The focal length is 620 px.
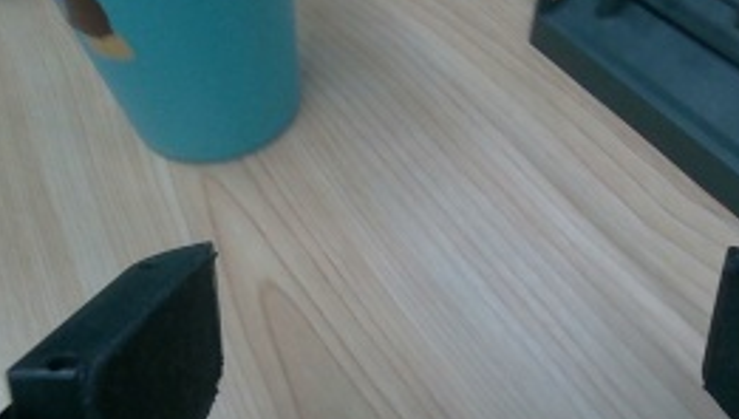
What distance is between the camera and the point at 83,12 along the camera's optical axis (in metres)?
0.165

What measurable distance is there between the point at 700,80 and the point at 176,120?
167 mm

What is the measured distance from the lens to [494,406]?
150mm

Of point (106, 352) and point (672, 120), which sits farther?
point (672, 120)

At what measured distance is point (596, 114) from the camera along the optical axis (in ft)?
0.710

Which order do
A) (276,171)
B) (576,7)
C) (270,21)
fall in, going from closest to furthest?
(270,21) < (276,171) < (576,7)

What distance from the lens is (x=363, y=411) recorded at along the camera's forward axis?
15.1 cm

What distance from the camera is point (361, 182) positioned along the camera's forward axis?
0.202m

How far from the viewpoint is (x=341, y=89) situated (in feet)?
0.769

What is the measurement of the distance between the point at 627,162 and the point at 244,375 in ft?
0.452

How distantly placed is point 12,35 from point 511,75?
0.206 metres

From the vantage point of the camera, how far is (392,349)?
162 millimetres

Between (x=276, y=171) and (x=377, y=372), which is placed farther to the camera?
(x=276, y=171)

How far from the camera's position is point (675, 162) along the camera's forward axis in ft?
0.650

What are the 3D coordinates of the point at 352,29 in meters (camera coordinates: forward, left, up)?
(0.259, 0.006, 0.074)

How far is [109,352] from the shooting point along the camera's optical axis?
0.064 m

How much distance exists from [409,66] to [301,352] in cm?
12.5

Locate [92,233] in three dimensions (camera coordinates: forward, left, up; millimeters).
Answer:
(195, 86, -8)

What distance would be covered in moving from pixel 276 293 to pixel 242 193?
4.1cm

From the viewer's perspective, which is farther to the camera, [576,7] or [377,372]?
[576,7]

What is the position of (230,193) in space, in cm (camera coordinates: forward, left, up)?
(20.2, 4.4, 0.5)

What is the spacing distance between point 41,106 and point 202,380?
0.191m

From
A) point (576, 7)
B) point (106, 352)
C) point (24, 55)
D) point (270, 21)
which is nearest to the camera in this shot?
point (106, 352)
